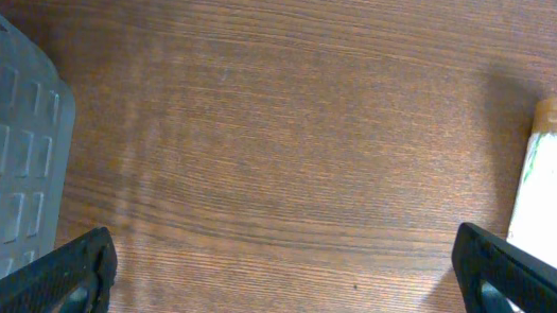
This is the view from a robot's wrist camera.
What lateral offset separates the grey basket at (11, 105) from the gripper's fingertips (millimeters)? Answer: 161 millimeters left
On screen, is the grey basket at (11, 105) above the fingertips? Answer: yes
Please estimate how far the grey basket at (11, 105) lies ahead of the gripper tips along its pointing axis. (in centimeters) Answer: 11.2 centimeters
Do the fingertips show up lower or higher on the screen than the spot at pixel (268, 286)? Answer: higher
